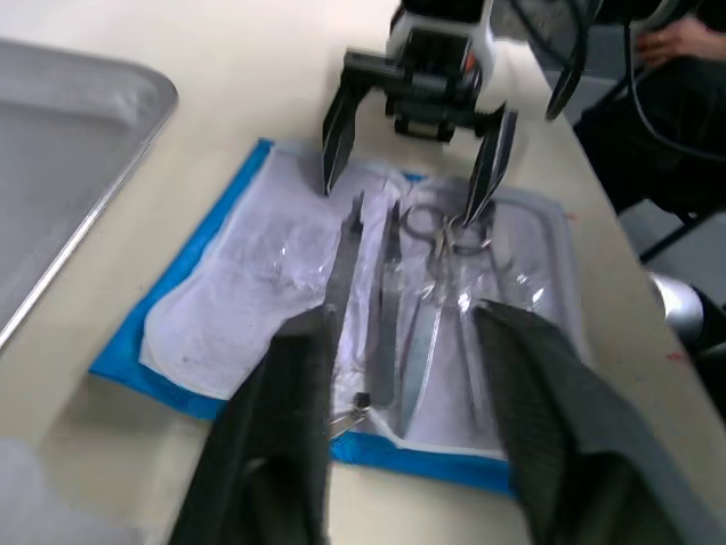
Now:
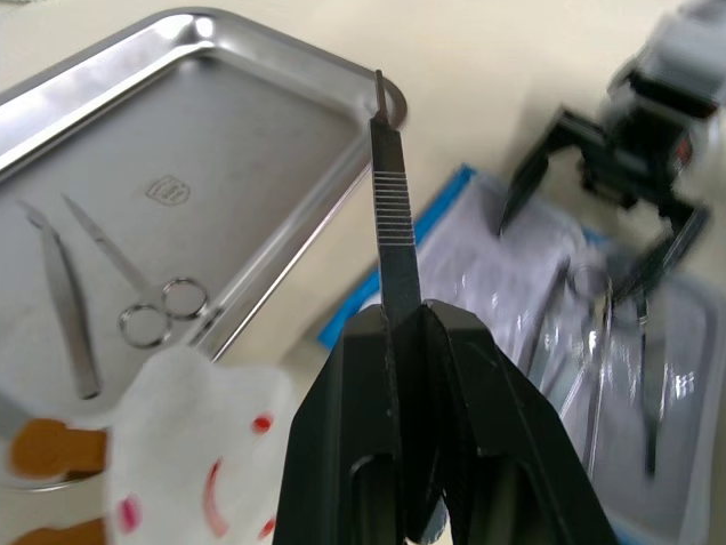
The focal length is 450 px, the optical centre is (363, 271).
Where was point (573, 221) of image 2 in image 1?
[391, 166]
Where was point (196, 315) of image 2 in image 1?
out of view
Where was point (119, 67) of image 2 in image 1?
out of view
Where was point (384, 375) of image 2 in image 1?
on the gripper
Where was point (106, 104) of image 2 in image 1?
out of view
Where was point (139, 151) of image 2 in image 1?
out of view
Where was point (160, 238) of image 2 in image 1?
out of view
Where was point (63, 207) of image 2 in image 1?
out of view
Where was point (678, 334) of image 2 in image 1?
[523, 246]
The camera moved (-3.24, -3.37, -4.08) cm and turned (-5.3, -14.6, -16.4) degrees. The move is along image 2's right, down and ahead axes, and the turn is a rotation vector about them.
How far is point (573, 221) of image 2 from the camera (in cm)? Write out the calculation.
Match in image 1: (391, 166)
Lens distortion: small
Without the rotation = (391, 166) rotated by (5.3, 14.6, 16.4) degrees = (550, 144)
Shift in y = 144 − 221 = -77 px
Pixels from centre = 144 − 271 = -127 px
Depth = (focal length × move down − pixels from centre × move ahead) / shift = (450 × (-3.37) − (-127) × (-4.08)) / (-77) = (-1516.5 − 518.16) / (-77) = -2034.66 / (-77) = 26.4 cm
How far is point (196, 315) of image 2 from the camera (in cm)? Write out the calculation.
Match in image 1: out of view, so can't triangulate
Depth ≈ 22.5 cm
